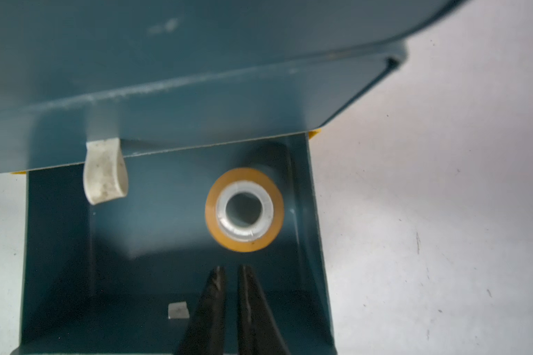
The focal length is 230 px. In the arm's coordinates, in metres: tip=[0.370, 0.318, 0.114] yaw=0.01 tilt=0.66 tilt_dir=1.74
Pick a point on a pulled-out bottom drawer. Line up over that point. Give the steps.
Pulled-out bottom drawer: at (58, 245)
Where the gripper would land: (248, 238)
Offset right in the picture ≈ -0.138 m
Offset up in the picture ≈ -0.004 m
Picture right, in the arm's axes = (cos(yaw), sin(yaw)) = (cos(0.01), sin(0.01)) = (1.000, 0.010)
Picture up, in the arm's axes = (-sin(yaw), cos(yaw)) = (-0.010, 1.000)
Move = offset right × picture right + offset up × picture up = -0.138 × (1.000, 0.010) + (-0.004) × (-0.010, 1.000) = (-0.138, -0.005) m
Goal = tip + move = (0.370, 0.318) + (-0.138, -0.005) = (0.232, 0.313) m
Distance to move = √((-0.138)² + (-0.005)²) = 0.138 m
Lined up already (within 0.02 m)? 0.138 ≥ 0.02, so no
